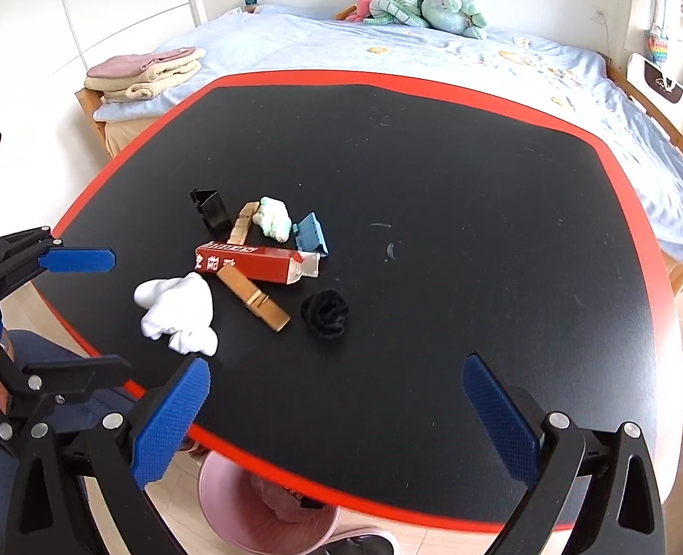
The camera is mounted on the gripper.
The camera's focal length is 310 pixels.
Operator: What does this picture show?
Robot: Gripper jaws with blue pads reach over a black table with a red edge, where a few small items lie near a bed.
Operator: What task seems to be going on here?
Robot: Small items on a table seem to be getting picked up or sorted with grippers.
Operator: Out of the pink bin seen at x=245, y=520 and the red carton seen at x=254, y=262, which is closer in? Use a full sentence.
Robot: The nearer to the camera, of the pink bin seen at x=245, y=520 and the red carton seen at x=254, y=262, is the red carton.
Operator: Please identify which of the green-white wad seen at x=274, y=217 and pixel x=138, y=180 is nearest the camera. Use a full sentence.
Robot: Of pixel x=138, y=180 and the green-white wad seen at x=274, y=217, the one nearer the lens is the green-white wad seen at x=274, y=217.
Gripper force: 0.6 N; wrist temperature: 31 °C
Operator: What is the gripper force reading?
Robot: The gripper force is 0.6 N.
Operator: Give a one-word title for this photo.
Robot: Tabletop
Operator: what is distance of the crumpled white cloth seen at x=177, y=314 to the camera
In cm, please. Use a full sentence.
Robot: The crumpled white cloth seen at x=177, y=314 appears at a camera distance of 15.3 cm.
